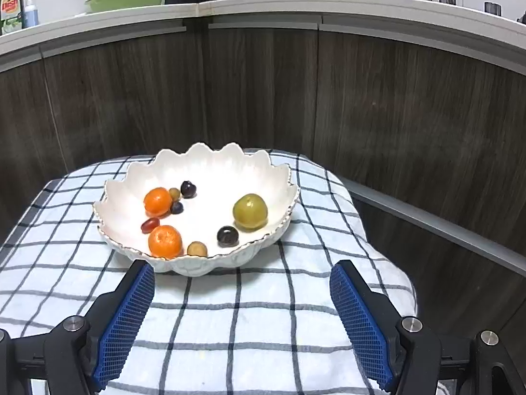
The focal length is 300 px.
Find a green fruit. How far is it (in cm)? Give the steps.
Pixel: (250, 212)
Edge pixels: (247, 194), (254, 231)
Size in the image = sqrt((254 - 247)^2 + (231 - 194)^2) = 38 px
Real size: about 5.1 cm
Distance = focal length * real size / size in the image = 300 * 5.1 / 38 = 40.3 cm
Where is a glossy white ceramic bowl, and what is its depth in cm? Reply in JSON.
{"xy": [277, 187], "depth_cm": 43.9}
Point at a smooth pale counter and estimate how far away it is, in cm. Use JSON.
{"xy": [262, 8], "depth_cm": 56.8}
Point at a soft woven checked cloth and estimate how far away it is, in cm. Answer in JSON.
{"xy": [238, 332], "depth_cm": 27.5}
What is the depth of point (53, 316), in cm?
27.6
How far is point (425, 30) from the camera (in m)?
0.376
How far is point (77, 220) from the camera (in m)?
0.442
